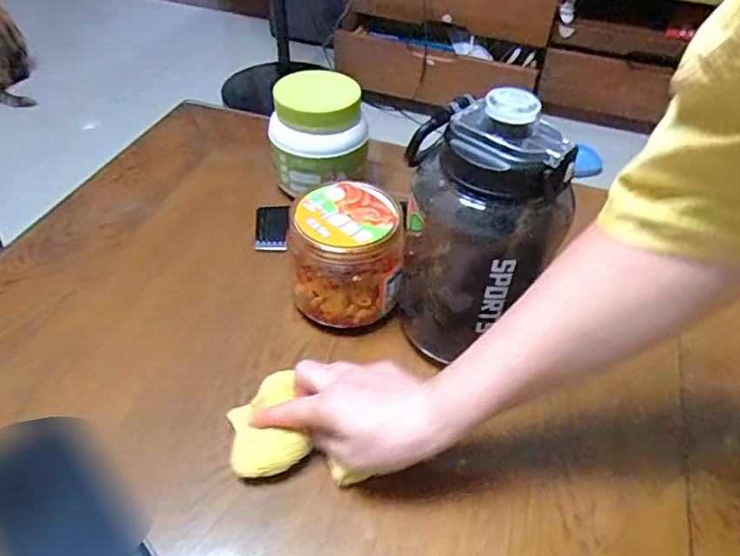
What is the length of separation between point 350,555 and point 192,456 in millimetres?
147

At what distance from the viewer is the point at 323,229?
48.4 centimetres

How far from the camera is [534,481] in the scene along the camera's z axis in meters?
0.44

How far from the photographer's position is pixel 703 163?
26.5 centimetres

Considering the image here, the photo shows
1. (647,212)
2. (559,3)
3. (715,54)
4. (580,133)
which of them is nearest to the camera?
(715,54)

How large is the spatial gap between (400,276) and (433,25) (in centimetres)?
154.3

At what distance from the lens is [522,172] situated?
0.38 metres

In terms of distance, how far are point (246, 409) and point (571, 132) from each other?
171.7 cm

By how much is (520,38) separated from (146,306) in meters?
1.67

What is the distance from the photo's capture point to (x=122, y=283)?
57.5cm

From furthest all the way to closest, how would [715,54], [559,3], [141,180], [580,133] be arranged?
[580,133]
[559,3]
[141,180]
[715,54]

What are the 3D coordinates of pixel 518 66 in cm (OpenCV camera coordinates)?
(47.7, -67.5, 181.3)

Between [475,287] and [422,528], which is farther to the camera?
[475,287]

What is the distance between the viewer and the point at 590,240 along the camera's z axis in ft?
1.11

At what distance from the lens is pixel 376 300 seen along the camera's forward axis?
0.52 metres

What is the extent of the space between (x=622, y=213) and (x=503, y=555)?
0.26 m

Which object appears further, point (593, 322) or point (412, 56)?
point (412, 56)

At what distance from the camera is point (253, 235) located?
64.2 cm

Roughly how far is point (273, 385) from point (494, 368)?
7.77 inches

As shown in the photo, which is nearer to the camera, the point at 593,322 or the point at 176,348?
the point at 593,322

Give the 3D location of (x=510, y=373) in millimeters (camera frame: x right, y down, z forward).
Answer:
(89, 60, 351)

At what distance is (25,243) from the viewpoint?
610mm

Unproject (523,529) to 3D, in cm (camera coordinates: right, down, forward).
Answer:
(11.4, 18.8, 40.9)
